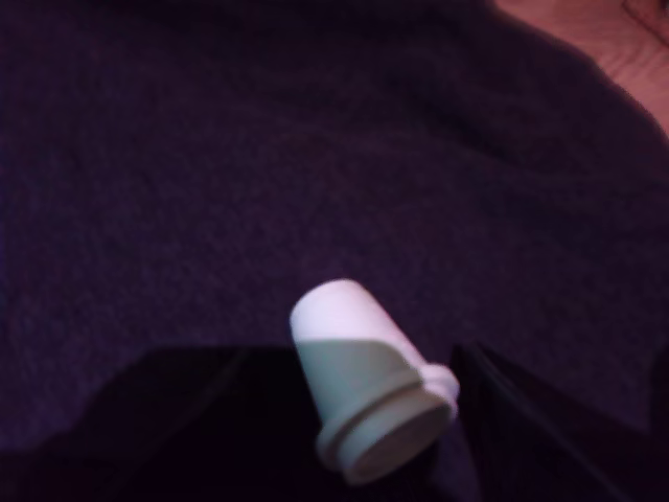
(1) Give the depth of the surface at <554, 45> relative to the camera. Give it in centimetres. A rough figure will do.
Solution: about 23 centimetres
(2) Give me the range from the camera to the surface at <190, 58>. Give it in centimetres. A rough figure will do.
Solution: about 19 centimetres
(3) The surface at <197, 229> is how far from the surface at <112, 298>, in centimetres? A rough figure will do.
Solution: about 3 centimetres
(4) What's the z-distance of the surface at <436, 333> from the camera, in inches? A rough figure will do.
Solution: about 6 inches
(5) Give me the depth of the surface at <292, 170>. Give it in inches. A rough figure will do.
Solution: about 7 inches
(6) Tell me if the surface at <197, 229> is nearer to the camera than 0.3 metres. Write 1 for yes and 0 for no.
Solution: 1
